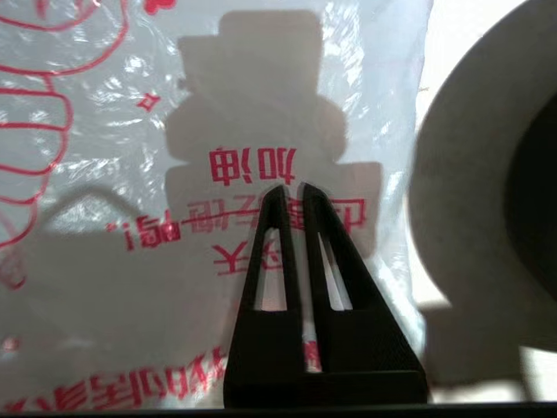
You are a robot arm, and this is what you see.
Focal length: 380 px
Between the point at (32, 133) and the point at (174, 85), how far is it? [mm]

75 mm

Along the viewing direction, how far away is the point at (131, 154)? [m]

0.196 m

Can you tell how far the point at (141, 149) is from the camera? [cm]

19.5 cm

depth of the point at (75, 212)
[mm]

197 mm

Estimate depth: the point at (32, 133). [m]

0.184 m

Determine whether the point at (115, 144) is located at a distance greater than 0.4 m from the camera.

nope

